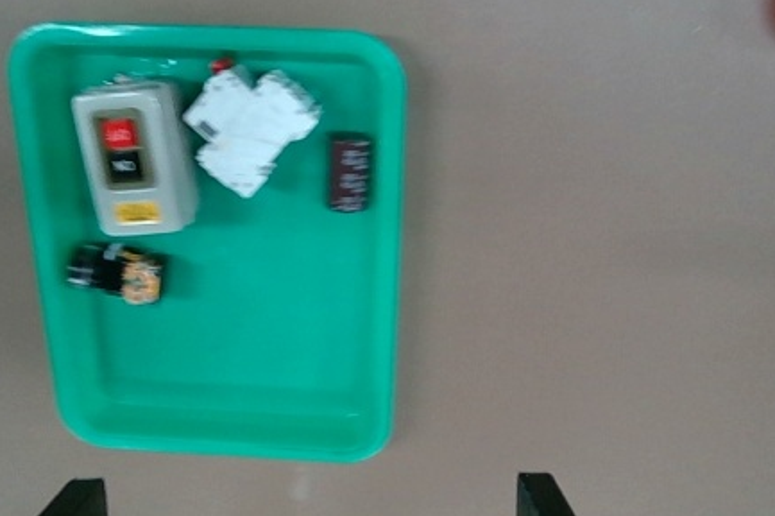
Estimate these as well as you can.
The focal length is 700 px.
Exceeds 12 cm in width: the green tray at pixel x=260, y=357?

yes

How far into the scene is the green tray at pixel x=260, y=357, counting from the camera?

55.5 cm

